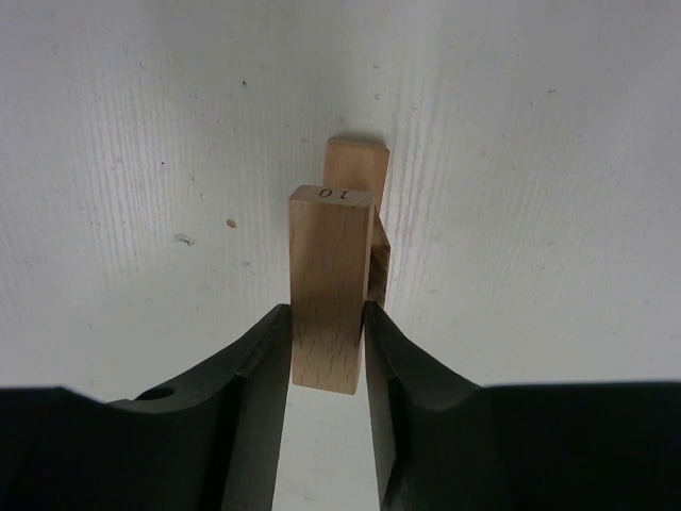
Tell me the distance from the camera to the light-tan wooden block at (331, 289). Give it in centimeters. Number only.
14
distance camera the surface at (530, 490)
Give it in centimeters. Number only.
3
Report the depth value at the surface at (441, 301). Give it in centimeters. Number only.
25
